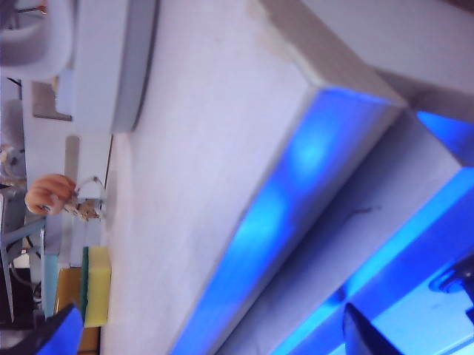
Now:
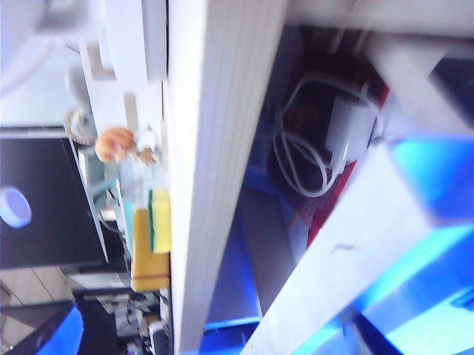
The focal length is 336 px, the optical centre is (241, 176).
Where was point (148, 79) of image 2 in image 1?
[112, 129]
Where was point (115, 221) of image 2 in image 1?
[27, 269]
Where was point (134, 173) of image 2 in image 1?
[63, 220]
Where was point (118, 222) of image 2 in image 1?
[33, 273]
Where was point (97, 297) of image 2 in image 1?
out of view
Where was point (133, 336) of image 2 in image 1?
out of view
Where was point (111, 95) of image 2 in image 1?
[51, 135]
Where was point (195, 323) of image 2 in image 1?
out of view
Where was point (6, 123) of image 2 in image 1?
out of view
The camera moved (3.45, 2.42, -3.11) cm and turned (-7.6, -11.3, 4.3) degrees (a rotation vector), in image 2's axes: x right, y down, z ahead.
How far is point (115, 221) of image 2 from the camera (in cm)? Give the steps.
In image 1: (27, 269)
Lens distortion: small
Corrected for the turn = (27, 269) rotated by (7.6, 11.3, -4.3) degrees = (120, 228)
Parallax in y = 228 - 221 = 7 px, too small to triangulate
Depth ≈ 122.1 cm
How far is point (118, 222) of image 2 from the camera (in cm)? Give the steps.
In image 1: (33, 273)
Lens distortion: small
Corrected for the turn = (33, 273) rotated by (7.6, 11.3, -4.3) degrees = (125, 231)
Parallax in y = 231 - 222 = 9 px, too small to triangulate
Depth ≈ 121.4 cm
